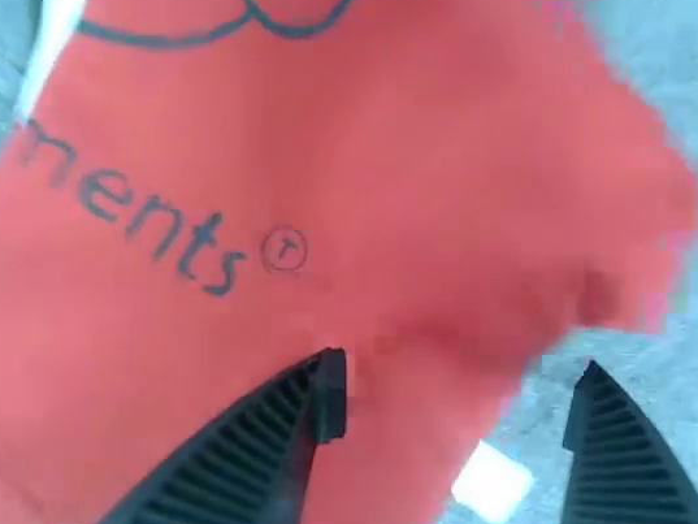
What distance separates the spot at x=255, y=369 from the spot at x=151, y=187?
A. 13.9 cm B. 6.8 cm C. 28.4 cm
B
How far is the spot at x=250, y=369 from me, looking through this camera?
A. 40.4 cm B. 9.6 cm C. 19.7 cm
C
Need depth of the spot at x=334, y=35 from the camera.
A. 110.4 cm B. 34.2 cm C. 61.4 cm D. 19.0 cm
D
